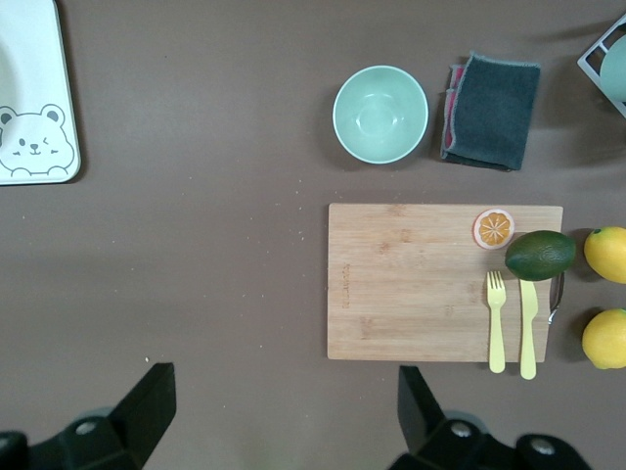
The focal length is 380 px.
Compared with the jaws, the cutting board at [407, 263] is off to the right.
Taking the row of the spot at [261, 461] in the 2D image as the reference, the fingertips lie above it.
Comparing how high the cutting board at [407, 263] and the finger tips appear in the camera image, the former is higher.
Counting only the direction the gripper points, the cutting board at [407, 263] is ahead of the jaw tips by 382 millimetres.
